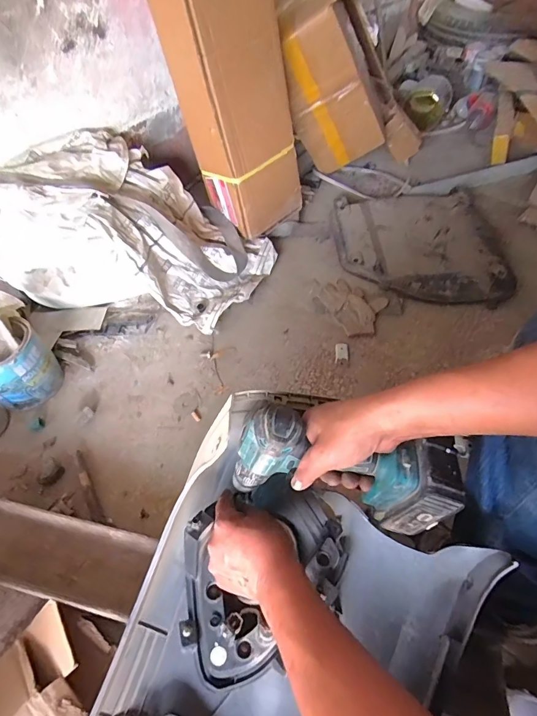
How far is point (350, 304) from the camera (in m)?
1.069
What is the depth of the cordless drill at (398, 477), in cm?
46.0
